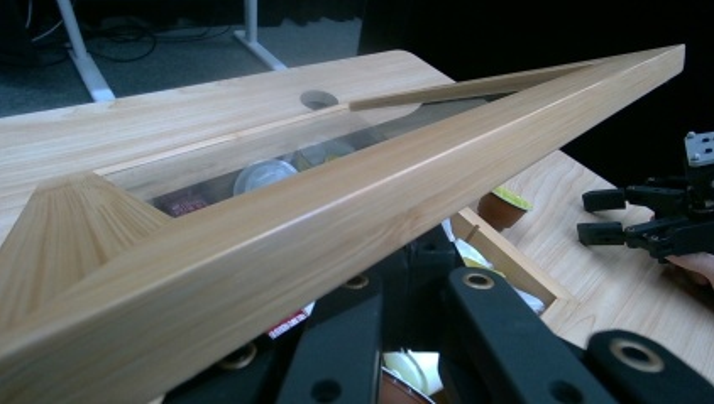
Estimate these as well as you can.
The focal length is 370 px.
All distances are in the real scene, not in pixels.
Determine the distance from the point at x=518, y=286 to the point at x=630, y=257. About 23cm
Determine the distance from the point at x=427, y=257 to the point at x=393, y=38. About 143cm
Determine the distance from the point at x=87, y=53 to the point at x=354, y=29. About 152cm
